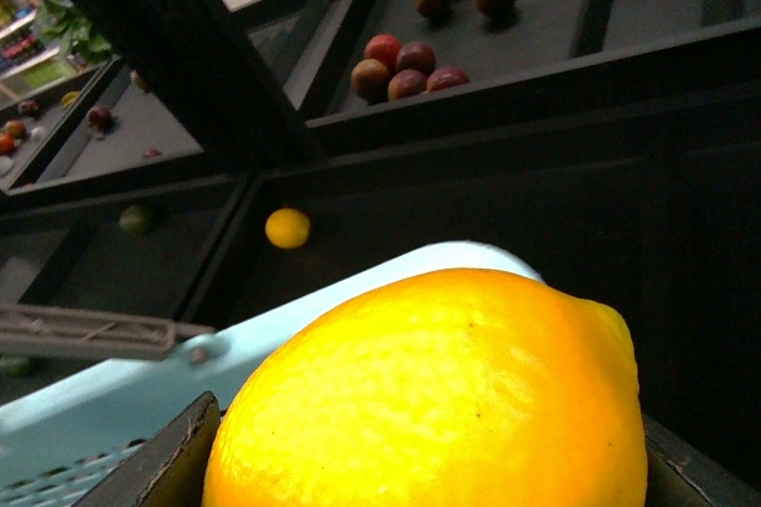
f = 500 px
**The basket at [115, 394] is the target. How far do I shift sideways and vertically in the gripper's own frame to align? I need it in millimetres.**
left by 108 and down by 61

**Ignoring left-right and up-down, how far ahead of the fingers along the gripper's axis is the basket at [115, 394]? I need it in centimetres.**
7.5

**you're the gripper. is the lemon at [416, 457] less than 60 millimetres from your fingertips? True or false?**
true

